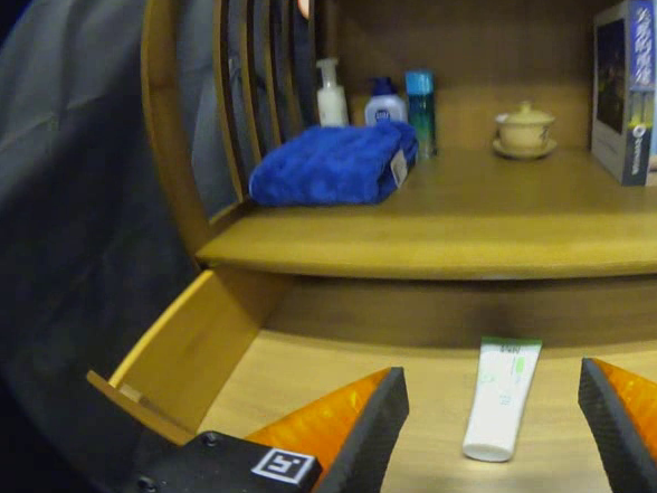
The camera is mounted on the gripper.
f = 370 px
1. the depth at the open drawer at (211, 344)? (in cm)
37.1 centimeters
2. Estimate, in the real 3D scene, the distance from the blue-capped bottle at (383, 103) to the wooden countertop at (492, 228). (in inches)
13.7 inches
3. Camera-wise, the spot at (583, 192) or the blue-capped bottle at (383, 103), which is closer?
the spot at (583, 192)
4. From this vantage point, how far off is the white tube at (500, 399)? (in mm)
243 millimeters
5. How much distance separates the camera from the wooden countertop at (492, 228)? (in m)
0.287 meters
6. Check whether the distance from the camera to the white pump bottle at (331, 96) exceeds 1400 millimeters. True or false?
false
